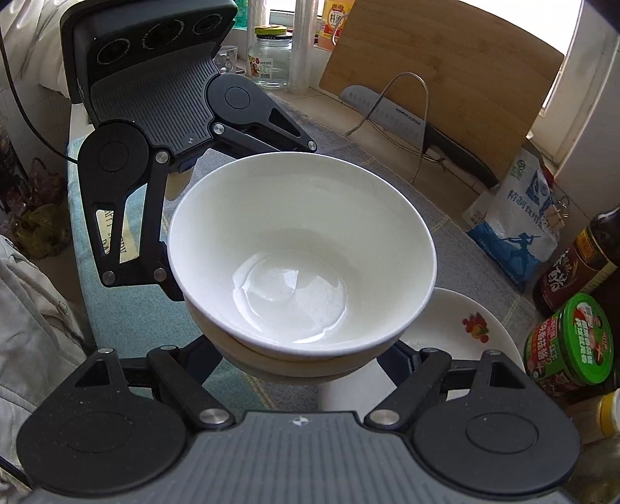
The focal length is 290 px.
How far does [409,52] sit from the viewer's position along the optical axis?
32.8 cm

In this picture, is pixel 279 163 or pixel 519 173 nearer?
pixel 279 163

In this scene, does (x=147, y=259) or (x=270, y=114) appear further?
(x=270, y=114)

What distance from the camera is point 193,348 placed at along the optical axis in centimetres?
10.9

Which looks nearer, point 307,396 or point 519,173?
point 307,396

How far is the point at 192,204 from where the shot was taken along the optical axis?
11.1cm

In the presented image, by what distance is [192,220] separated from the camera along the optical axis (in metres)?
0.112

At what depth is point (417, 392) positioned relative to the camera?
0.066m

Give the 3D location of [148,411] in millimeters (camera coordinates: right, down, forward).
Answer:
(-35, 33, 54)

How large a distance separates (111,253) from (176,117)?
0.272 feet

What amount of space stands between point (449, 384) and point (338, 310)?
6.3 cm

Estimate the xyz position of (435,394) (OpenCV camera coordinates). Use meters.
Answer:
(0.039, 0.037, 0.071)

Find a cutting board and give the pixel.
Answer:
(438, 78)

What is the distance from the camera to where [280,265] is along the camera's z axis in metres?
0.142

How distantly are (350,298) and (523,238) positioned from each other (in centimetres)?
29.8

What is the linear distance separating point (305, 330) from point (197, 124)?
12.8cm

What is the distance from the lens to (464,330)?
0.744ft

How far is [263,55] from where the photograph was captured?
508mm
